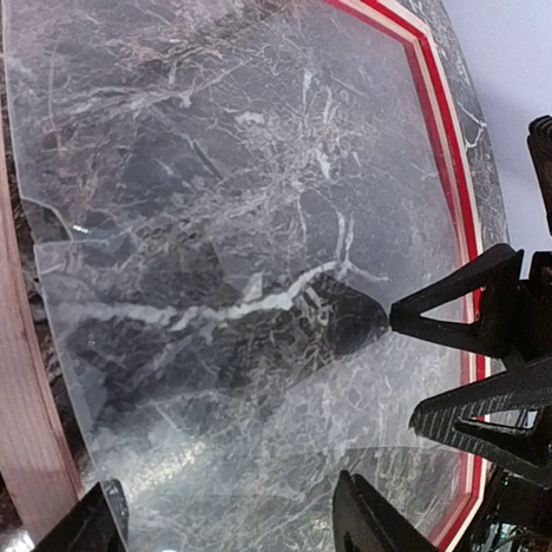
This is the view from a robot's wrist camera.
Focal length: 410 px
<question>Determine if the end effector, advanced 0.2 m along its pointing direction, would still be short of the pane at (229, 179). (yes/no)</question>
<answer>No.</answer>
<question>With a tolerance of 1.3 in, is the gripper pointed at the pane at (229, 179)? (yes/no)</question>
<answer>No.</answer>
